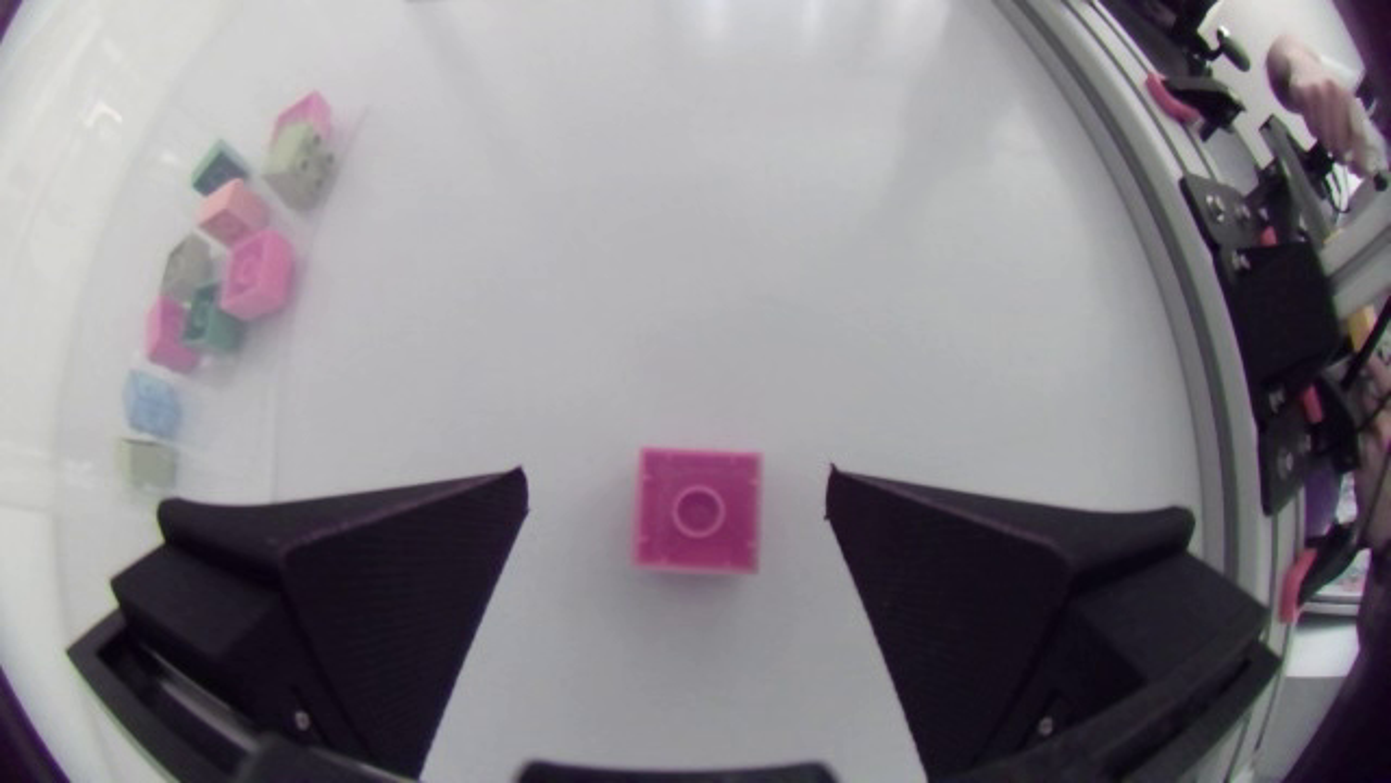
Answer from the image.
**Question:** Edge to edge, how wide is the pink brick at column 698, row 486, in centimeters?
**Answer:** Around 3.1cm across.

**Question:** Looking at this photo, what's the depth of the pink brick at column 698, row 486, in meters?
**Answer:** Roughly 0.124m.

